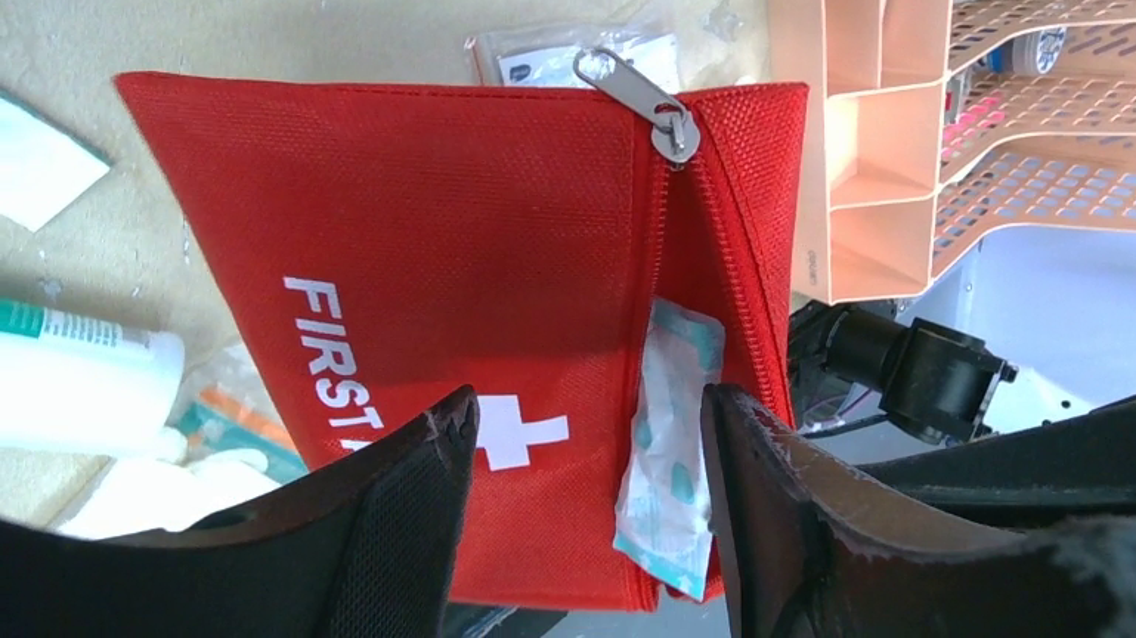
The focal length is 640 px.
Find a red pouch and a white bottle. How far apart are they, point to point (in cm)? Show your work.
Red pouch: at (449, 231), depth ≈ 12.7 cm
White bottle: at (89, 371), depth ≈ 19.8 cm
Difference across the image ≈ 14.0 cm
Depth difference = 19.8 − 12.7 = 7.1 cm
Distance = √(difference across the image² + depth difference²) = √(14.0² + 7.1²) = 15.7 cm
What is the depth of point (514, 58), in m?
0.298
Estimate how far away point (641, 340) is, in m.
0.143
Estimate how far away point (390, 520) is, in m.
0.087
